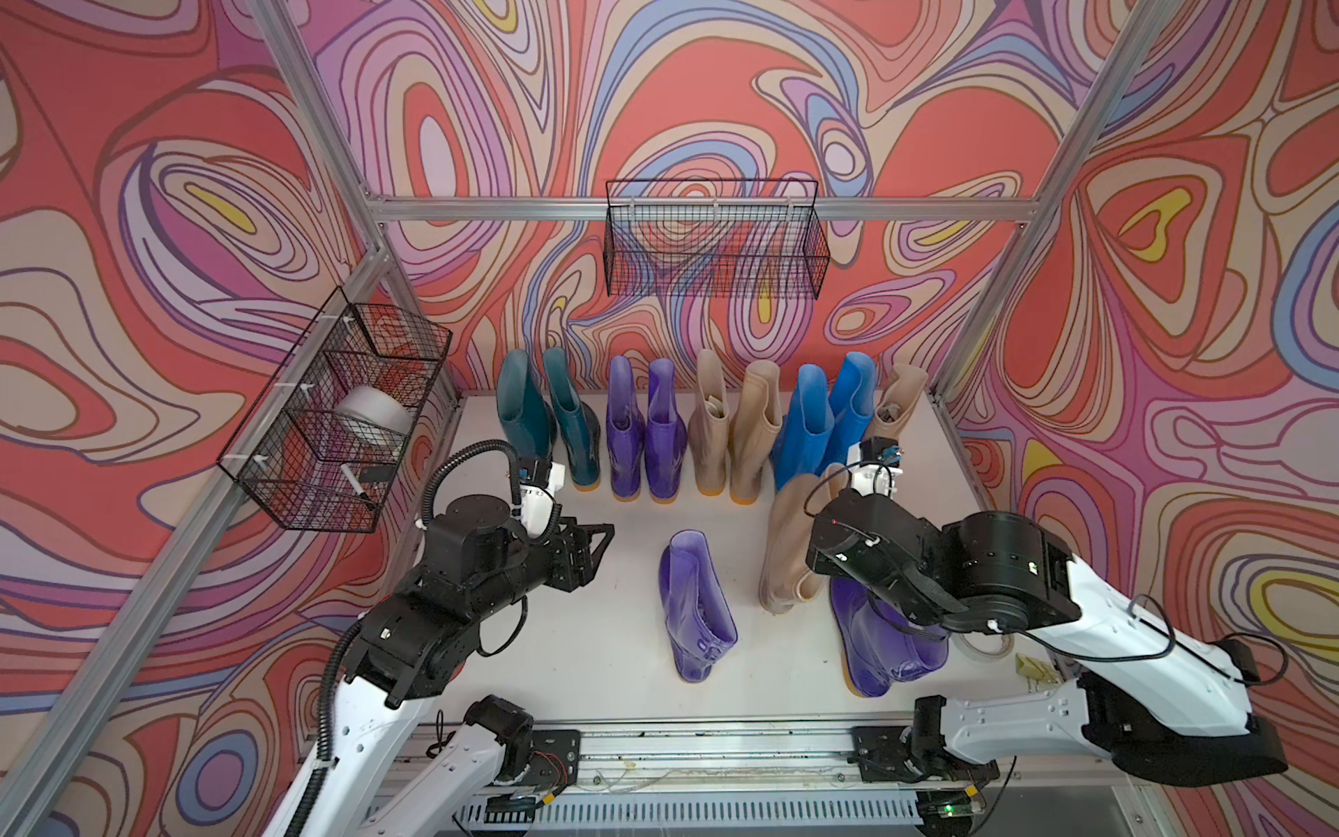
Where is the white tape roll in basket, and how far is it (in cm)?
(371, 404), 74.9 cm
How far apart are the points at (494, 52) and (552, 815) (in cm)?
110.1
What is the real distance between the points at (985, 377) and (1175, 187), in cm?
47.1
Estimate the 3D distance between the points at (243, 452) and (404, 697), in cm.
44.0
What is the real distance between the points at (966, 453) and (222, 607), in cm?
135.2
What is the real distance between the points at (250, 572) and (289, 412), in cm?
21.8
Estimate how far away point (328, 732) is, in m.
0.404
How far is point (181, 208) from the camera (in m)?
0.580
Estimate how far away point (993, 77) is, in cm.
78.6
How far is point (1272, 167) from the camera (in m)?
0.571
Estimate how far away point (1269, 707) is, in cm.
58.2
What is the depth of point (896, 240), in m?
0.990
